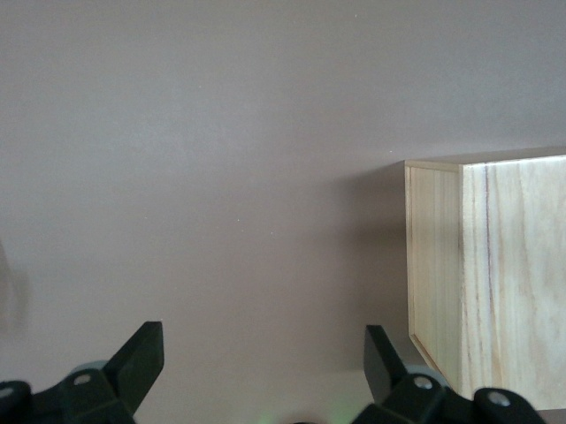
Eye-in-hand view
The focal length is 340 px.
Along the tool's pointing axis, how far past the tip is the box at (496, 282), in millimetres? Leave out the unit. 265
Before grasping the box at (496, 282), does the gripper need to go left? Reply YES or NO. NO
